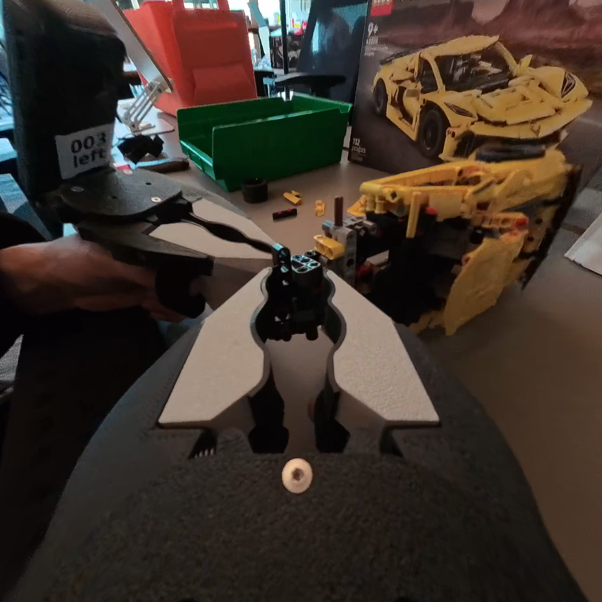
Camera distance of the green bin located at (261, 139)? Tell me briefly. Answer: 17.0 in.
Camera distance of the thin black beam located at (283, 258)? Tell me briefly. Answer: 5.7 in.
Camera distance of pixel (23, 125)? Tell me briefly. Answer: 5.1 in.
Camera distance of pixel (473, 66)? Tell me briefly. Answer: 13.7 in.
Camera distance of pixel (414, 178)? Tell me briefly. Answer: 6.4 in.
